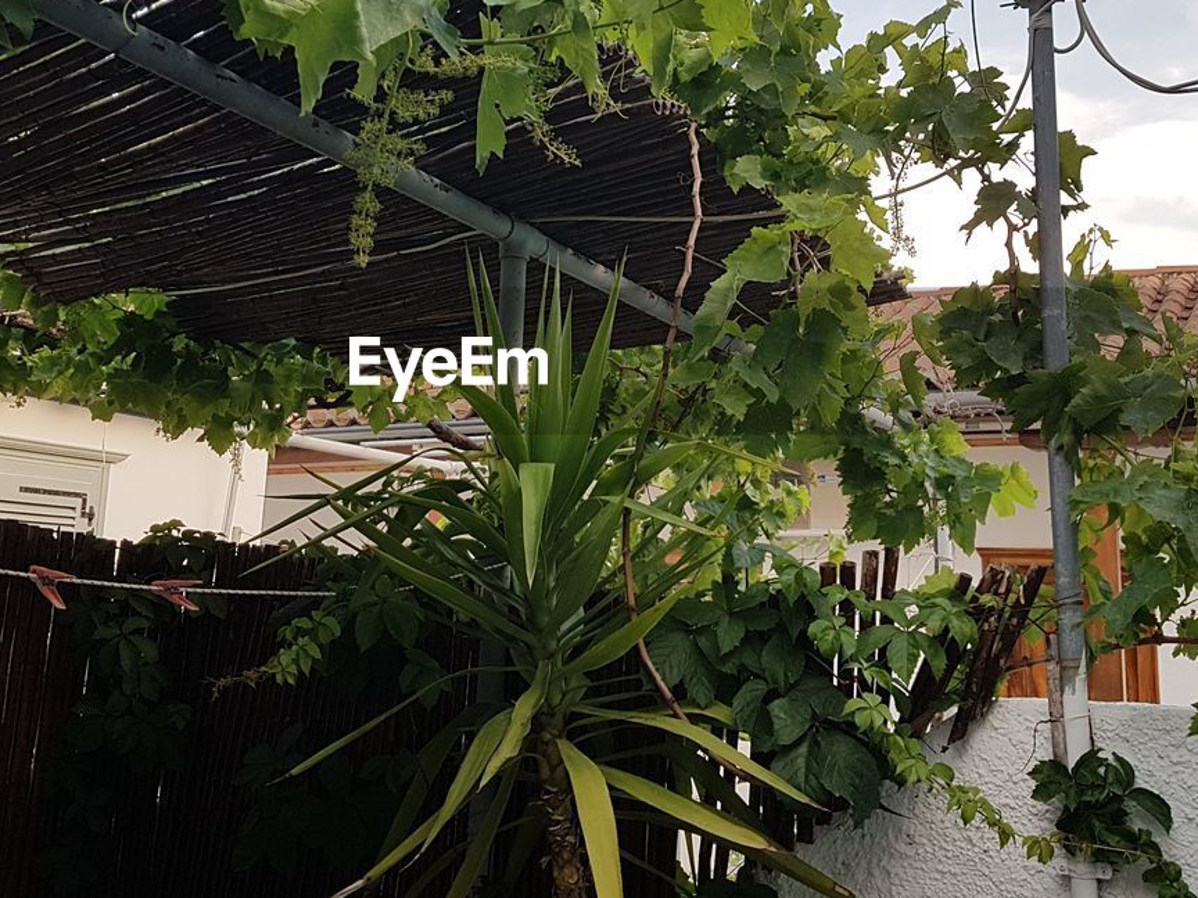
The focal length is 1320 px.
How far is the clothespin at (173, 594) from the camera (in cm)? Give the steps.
Edges: (151, 582), (200, 586)
Real span ≈ 8.7 cm
Span in the image = sqrt((200 - 151)^2 + (586 - 582)^2) = 49 px
Distance from the camera = focal length * real span / span in the image = 1320 * 8.7 / 49 = 234.4 cm
